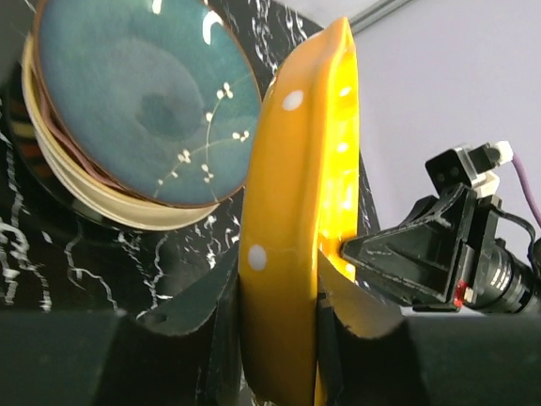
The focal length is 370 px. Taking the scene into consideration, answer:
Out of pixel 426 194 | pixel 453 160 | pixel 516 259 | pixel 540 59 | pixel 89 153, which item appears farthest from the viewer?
pixel 426 194

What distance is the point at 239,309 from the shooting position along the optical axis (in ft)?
0.337

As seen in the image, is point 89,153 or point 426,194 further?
point 426,194

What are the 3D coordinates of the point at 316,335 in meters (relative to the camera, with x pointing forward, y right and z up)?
(0.094, 0.012, -0.034)

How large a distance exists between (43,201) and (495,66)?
744 mm

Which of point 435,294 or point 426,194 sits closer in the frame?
point 435,294

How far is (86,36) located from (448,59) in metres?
0.673

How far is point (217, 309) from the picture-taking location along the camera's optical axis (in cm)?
7.9

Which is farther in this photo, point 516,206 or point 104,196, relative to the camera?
point 516,206

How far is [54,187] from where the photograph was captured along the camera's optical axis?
31.5 centimetres

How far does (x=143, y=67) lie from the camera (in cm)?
31.9

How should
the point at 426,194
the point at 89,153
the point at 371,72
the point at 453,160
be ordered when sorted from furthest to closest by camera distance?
the point at 371,72 > the point at 426,194 > the point at 453,160 > the point at 89,153

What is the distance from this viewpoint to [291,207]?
9.8cm

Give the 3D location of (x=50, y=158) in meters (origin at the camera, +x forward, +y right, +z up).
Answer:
(0.301, -0.178, 0.036)

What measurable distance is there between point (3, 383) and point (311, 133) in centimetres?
8.7

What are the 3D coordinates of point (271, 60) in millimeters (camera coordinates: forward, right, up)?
(652, 3, 253)

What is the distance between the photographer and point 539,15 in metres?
0.611

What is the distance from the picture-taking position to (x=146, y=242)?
0.394 m

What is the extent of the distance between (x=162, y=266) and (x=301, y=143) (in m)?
0.335

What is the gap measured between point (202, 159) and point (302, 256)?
0.265 meters

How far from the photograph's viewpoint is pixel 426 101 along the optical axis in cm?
74.1

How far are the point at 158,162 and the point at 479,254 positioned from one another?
0.263 meters

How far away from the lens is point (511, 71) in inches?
25.31
